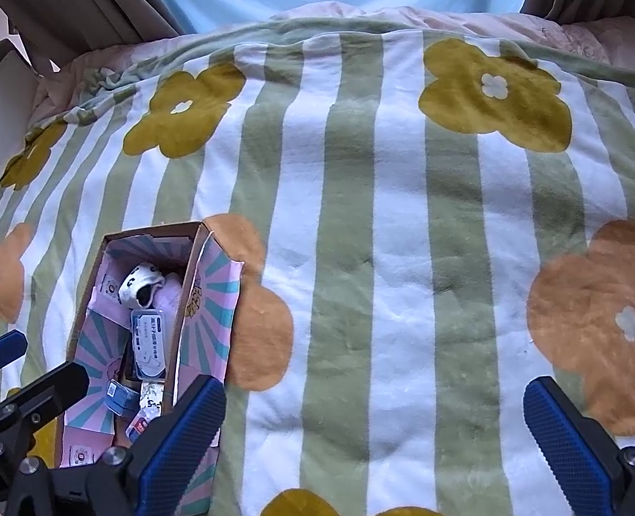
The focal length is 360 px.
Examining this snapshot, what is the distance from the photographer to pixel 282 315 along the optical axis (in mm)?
414

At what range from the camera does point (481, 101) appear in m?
0.457

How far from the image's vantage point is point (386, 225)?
0.436 m

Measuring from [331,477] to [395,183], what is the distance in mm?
363

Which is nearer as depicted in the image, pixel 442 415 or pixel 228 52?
pixel 442 415

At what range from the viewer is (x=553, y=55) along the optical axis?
1.556ft

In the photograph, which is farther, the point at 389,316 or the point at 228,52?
the point at 228,52

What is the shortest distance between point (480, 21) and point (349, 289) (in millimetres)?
616

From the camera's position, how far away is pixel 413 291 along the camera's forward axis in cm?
39.8

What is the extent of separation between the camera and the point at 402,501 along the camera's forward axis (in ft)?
0.919

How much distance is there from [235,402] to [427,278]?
0.270m

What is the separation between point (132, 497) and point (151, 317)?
0.356 m

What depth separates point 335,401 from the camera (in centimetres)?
35.7

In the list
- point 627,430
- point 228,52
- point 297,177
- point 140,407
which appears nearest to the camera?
point 627,430

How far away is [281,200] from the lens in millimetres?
489

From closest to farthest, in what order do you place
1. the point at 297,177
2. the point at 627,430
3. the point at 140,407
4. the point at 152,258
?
the point at 627,430
the point at 140,407
the point at 152,258
the point at 297,177

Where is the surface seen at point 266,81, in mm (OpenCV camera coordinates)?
(-104, -329, 598)

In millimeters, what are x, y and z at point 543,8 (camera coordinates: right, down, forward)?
(490, -607, 545)

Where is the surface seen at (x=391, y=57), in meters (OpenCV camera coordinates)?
(0.118, -0.357, 0.544)

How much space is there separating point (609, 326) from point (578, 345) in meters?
0.052

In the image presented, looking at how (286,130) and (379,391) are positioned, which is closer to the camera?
(379,391)

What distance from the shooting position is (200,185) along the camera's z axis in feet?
1.715

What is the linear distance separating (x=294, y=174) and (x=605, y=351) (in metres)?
0.471
